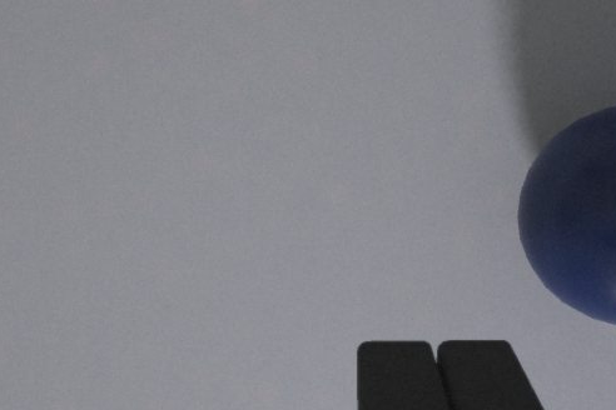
left shift needed to align gripper with the surface at (539, 304)?
=> nope
Camera view: the surface at (352, 103) left or right of the gripper?
=> left
you're the gripper. is the surface at (415, 83) less than 20 centimeters from your fingertips?
=> yep
How far must the jaws travel forward to reach the level of the surface at (352, 103)?
=> 8.7 centimeters
